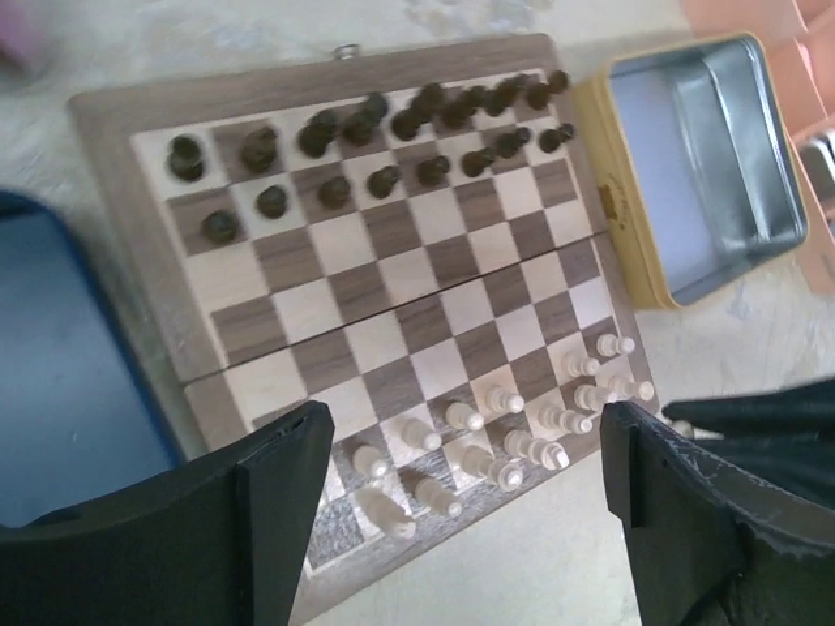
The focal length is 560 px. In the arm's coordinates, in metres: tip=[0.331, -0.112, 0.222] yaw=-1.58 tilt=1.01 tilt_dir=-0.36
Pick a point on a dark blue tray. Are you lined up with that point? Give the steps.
Dark blue tray: pixel (54, 429)
Where the gripper would land, going straight down: (325, 389)
Error right in the image ≈ -0.122 m
Error up in the image ≈ -0.019 m
Image right, in the arm's axes = (cos(yaw), sin(yaw)) = (cos(-1.58), sin(-1.58)) = (-0.009, -1.000)
Image up, in the arm's axes = (-sin(yaw), cos(yaw)) = (1.000, -0.009)
Move = error right × image right + error up × image up = -0.122 × (-0.009, -1.000) + (-0.019) × (1.000, -0.009) = (-0.018, 0.122) m
New position = tip + move = (0.331, -0.112) + (-0.018, 0.122) = (0.313, 0.010) m
Length of the move = √((-0.018)² + 0.122²) = 0.123 m
Lined up (within 0.02 m)? 0.123 ≥ 0.02, so no
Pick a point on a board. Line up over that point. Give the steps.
Board: pixel (381, 305)
Where the gripper would land, going straight down: (325, 389)
Error right in the image ≈ 0.030 m
Error up in the image ≈ 0.047 m
Image right, in the arm's axes = (cos(yaw), sin(yaw)) = (cos(-1.58), sin(-1.58)) = (-0.009, -1.000)
Image up, in the arm's axes = (-sin(yaw), cos(yaw)) = (1.000, -0.009)
Move = error right × image right + error up × image up = 0.030 × (-0.009, -1.000) + 0.047 × (1.000, -0.009) = (0.047, -0.030) m
New position = tip + move = (0.331, -0.112) + (0.047, -0.030) = (0.378, -0.142) m
Length of the move = √(0.047² + (-0.030)²) = 0.056 m
Already lined up (within 0.02 m)? 0.056 ≥ 0.02, so no
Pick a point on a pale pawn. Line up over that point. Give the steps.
Pale pawn: pixel (488, 468)
Where the gripper would land, going straight down: (325, 389)
Error right in the image ≈ 0.086 m
Error up in the image ≈ -0.045 m
Image right, in the arm's axes = (cos(yaw), sin(yaw)) = (cos(-1.58), sin(-1.58)) = (-0.009, -1.000)
Image up, in the arm's axes = (-sin(yaw), cos(yaw)) = (1.000, -0.009)
Move = error right × image right + error up × image up = 0.086 × (-0.009, -1.000) + (-0.045) × (1.000, -0.009) = (-0.046, -0.086) m
New position = tip + move = (0.331, -0.112) + (-0.046, -0.086) = (0.285, -0.198) m
Length of the move = √((-0.046)² + (-0.086)²) = 0.098 m
Already lined up (within 0.02 m)? 0.098 ≥ 0.02, so no
